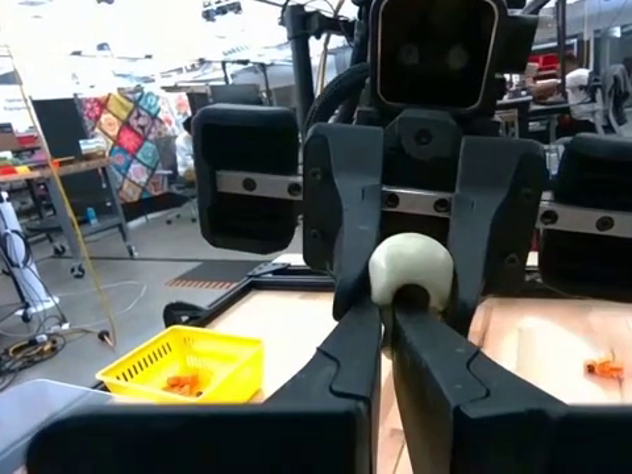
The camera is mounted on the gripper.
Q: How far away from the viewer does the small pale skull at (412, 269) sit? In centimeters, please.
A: 10.1 cm.
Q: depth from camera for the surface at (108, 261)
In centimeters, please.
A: 454.6 cm.
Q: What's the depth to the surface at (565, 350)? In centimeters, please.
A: 44.5 cm.
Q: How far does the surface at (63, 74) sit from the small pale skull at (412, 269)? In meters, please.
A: 6.160 m.
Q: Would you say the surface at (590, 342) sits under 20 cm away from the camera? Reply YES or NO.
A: NO.
